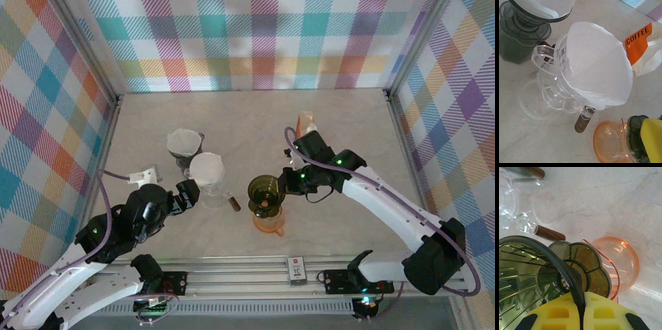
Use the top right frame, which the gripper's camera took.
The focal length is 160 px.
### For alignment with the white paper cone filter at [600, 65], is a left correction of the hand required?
no

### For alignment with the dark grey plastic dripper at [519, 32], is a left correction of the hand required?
yes

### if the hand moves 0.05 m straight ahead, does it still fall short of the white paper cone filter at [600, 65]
yes

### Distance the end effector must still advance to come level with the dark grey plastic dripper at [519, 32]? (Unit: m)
0.193

